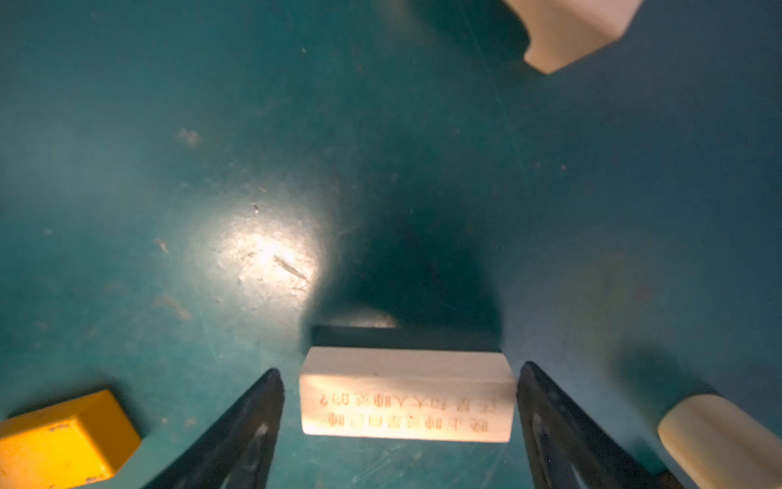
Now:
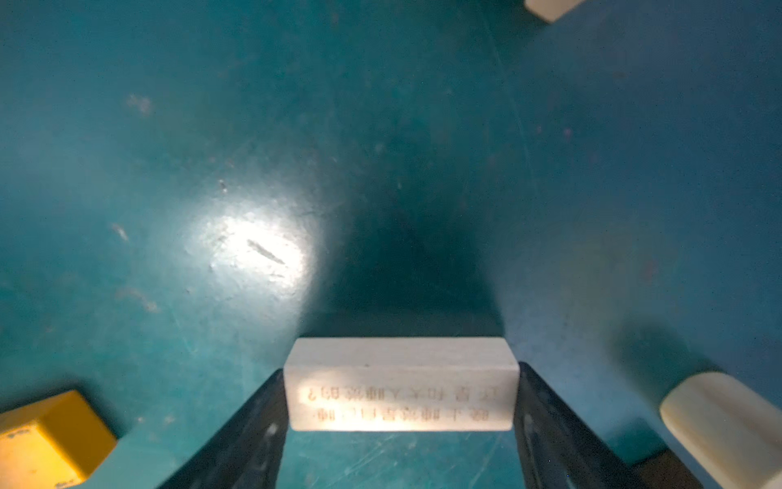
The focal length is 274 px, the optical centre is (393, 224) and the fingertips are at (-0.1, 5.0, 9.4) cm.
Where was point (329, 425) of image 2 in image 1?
[338, 430]
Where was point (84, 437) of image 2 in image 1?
[114, 435]
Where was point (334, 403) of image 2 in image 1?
[344, 409]
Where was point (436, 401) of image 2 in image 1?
[438, 411]
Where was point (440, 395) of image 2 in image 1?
[442, 405]
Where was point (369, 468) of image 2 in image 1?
[376, 477]
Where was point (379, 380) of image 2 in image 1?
[386, 388]
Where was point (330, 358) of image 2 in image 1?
[342, 366]
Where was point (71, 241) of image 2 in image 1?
[118, 253]
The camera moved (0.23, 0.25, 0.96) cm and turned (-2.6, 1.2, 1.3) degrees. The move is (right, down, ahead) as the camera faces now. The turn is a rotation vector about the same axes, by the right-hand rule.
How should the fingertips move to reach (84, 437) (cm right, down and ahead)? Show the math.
Same point in image 1: (114, 435)
Lens distortion: small
Corrected for the turn = (114, 435) rotated by (2.6, -1.2, -1.3) degrees = (117, 426)
Parallax in x = 117 − 84 = 33 px
Pixels from centre = 117 − 393 = -276 px
Depth = (focal length × move right − pixels from centre × move ahead) ÷ parallax = (274 × 0.23 − (-276) × 0.96) ÷ 33 = (63.02 − (-264.96)) ÷ 33 = 327.98 ÷ 33 = 9.9 cm
Right of the camera ≈ -11.1 cm
Down from the camera ≈ 7.2 cm
Offset = (right, down, depth) − fingertips = (-11.1, 7.2, 9.9) − (-0.1, 5.0, 9.4) = (-11.0, 2.2, 0.5) cm
Would the fingertips close on that exact spot? no
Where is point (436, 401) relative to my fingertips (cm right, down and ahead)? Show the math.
Same point in image 1: (438, 411)
Lens distortion: small, but non-square pixels can throw off triangulation
Depth ≈ 8.0 cm
Right of the camera ≈ 1.3 cm
Down from the camera ≈ 4.8 cm
Offset = (right, down, depth) − fingertips = (1.3, 4.8, 8.0) − (-0.1, 5.0, 9.4) = (1.4, -0.2, -1.4) cm
Would the fingertips close on that exact spot? yes
